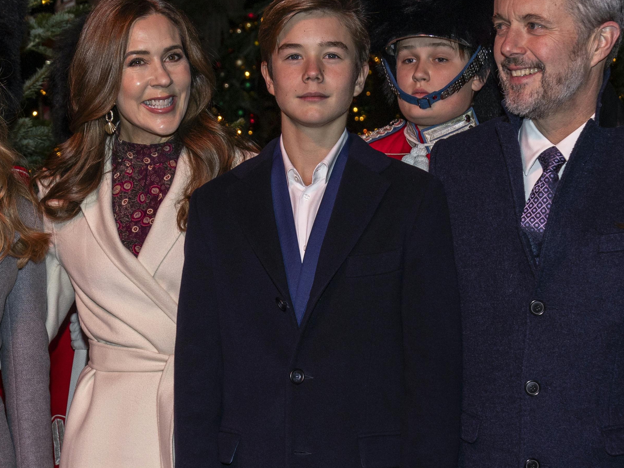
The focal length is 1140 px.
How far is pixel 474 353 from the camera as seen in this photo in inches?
115

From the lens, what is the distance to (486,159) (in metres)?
3.06

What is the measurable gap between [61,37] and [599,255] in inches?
90.0

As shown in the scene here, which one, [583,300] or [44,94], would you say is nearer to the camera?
[583,300]

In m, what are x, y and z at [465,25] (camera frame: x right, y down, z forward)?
(0.55, -0.74, 4.13)

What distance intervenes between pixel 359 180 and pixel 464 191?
0.93 ft

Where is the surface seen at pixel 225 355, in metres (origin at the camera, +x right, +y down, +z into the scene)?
(-0.23, 0.33, 3.04)

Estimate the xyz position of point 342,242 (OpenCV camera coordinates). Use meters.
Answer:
(0.08, 0.02, 2.97)

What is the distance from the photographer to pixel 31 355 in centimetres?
344

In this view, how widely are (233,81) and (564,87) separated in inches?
214

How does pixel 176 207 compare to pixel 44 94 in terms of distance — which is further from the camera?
pixel 44 94

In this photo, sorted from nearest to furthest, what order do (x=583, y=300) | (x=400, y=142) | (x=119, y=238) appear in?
(x=583, y=300) → (x=119, y=238) → (x=400, y=142)

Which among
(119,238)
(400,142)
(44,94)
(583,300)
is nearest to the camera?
(583,300)

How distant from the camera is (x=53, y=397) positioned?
4652 millimetres

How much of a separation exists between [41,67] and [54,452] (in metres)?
2.42

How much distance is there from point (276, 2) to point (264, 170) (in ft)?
1.60

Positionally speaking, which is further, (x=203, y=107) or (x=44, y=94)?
(x=44, y=94)

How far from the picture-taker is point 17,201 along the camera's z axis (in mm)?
3532

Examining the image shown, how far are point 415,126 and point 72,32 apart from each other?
1.27 m

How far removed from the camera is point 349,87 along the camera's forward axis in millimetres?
3274

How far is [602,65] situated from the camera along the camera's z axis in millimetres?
3076

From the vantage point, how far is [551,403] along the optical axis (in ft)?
9.12

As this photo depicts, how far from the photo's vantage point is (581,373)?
278 centimetres
